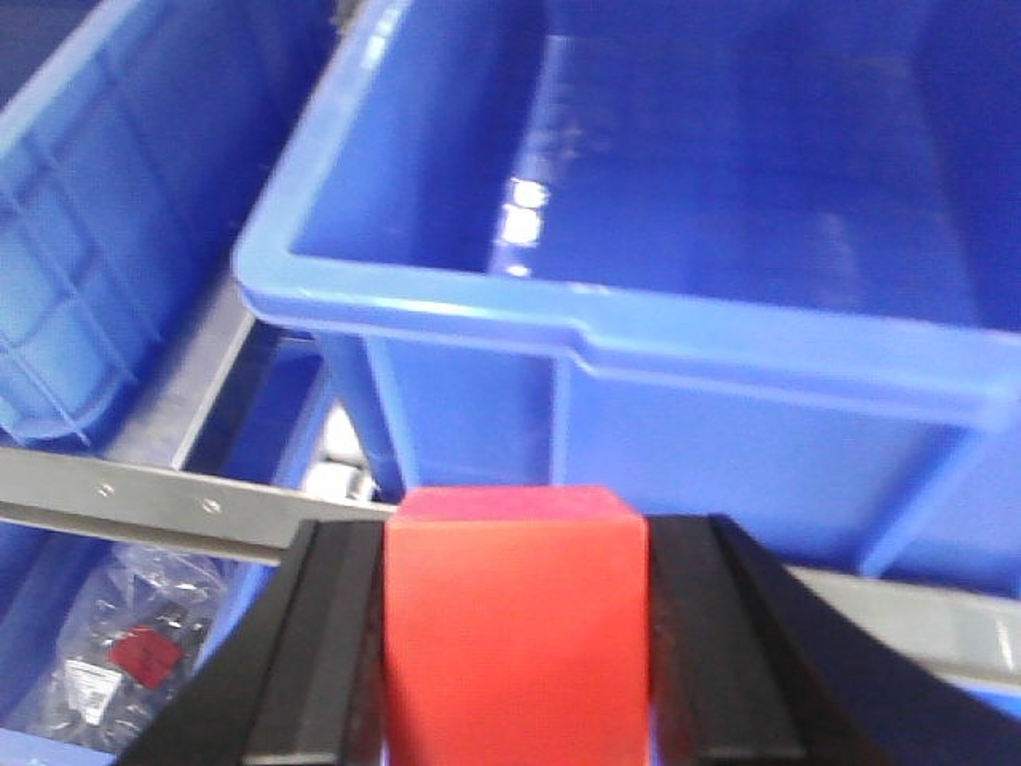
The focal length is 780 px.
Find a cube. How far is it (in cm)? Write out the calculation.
Location: (514, 640)
Opposite edges: (383, 626), (648, 626)
Span in pixels = 648 - 383 = 265 px
Physical span ~ 3.3 cm
Distance from the camera = focal length * physical span / span in pixels = 780 * 3.3 / 265 = 9.7 cm
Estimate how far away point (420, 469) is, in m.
0.352
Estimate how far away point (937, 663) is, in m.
0.381
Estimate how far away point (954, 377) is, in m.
0.227
